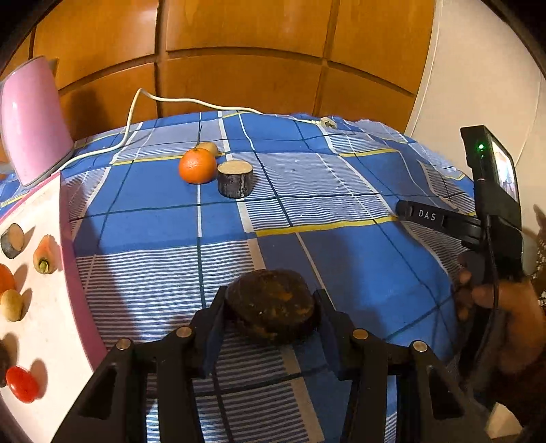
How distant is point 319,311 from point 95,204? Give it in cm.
23.6 cm
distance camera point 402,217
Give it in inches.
8.4 in
